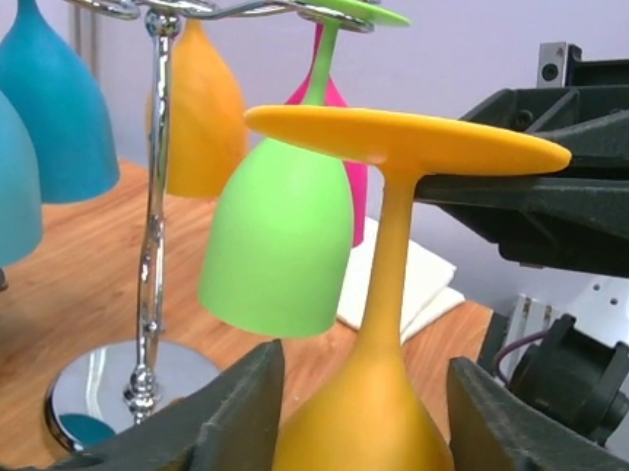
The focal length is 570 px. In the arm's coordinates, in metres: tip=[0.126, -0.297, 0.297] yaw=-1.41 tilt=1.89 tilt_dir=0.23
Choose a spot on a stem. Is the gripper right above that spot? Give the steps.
Stem: pixel (380, 333)
Spot straight below the gripper: (365, 364)
Offset right in the image ≈ 0.000 m
Offset up in the image ≈ -0.007 m, ignoring height (the point only appears above the landing spot because of the viewpoint)
Image right, in the arm's axes = (cos(yaw), sin(yaw)) = (cos(-1.41), sin(-1.41)) = (0.160, -0.987)
Image up, in the arm's axes = (-sin(yaw), cos(yaw)) = (0.987, 0.160)
Move = offset right × image right + offset up × image up = 0.000 × (0.160, -0.987) + (-0.007) × (0.987, 0.160) = (-0.007, -0.001) m
Goal = tip + move = (0.126, -0.297) + (-0.007, -0.001) = (0.119, -0.298) m
Distance to move = √((-0.007)² + (-0.001)²) = 0.007 m
Lined up (within 0.02 m)? 0.007 < 0.02, so yes
